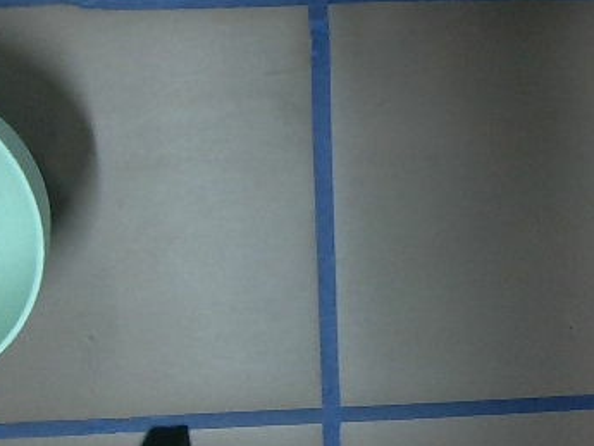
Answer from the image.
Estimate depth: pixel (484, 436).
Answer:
Approximately 47.5 centimetres
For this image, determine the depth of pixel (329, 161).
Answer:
Approximately 42.4 centimetres
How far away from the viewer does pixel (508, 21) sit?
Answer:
Approximately 40.0 centimetres
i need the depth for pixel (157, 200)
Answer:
Approximately 43.2 centimetres
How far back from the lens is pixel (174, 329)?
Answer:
Approximately 45.4 centimetres
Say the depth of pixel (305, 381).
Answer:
Approximately 46.4 centimetres
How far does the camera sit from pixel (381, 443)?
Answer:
Approximately 47.7 centimetres
